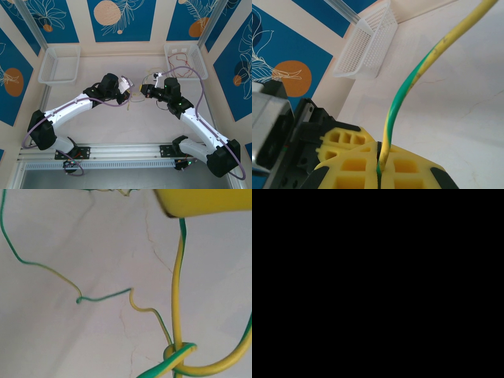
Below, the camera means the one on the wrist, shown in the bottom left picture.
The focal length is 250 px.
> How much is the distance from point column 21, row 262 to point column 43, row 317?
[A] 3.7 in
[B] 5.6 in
[A] 3.7 in
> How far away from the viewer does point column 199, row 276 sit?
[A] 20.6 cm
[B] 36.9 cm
[B] 36.9 cm
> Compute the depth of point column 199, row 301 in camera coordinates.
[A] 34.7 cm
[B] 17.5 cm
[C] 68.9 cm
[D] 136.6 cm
[A] 34.7 cm
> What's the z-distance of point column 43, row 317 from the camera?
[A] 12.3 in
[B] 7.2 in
[A] 12.3 in
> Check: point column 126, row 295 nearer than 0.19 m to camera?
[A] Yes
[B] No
[B] No
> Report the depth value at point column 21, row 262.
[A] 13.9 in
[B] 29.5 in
[A] 13.9 in
